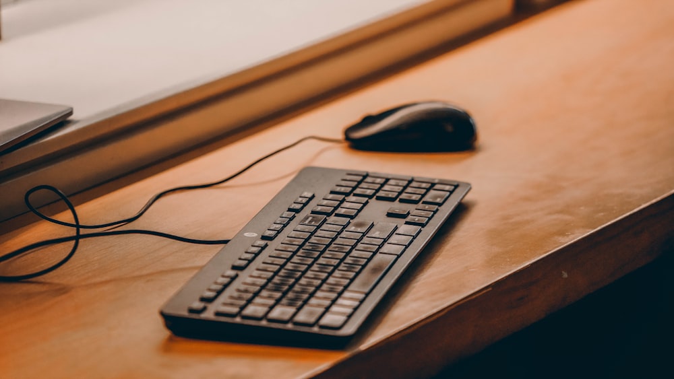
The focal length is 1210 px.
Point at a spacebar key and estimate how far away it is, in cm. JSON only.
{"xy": [372, 272], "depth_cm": 95.8}
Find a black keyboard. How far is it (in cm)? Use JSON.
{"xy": [315, 258], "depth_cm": 98.2}
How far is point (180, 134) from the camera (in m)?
1.33
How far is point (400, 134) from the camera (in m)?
1.24
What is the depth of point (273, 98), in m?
1.42
